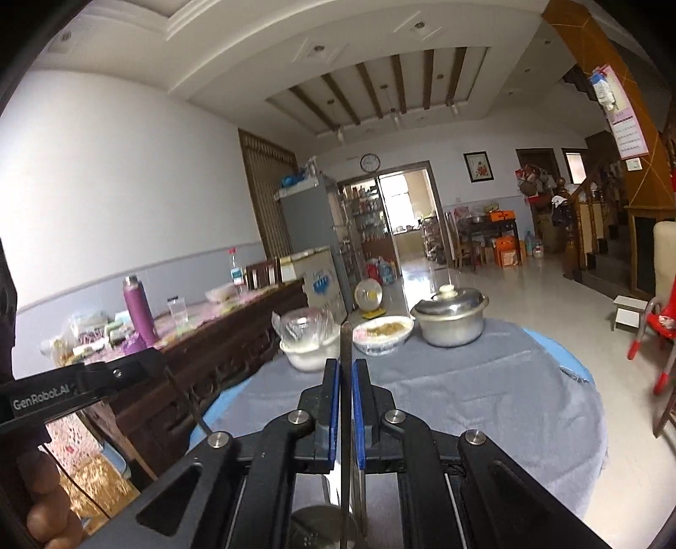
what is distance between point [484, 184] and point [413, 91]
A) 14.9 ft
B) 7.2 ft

B

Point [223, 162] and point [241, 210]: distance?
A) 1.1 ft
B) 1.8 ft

B

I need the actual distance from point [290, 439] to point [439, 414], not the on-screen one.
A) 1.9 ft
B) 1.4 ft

B

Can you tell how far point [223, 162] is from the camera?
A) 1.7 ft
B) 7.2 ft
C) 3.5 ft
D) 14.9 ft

B

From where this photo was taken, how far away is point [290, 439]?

0.2 ft

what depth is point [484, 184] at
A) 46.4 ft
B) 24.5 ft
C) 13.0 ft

C

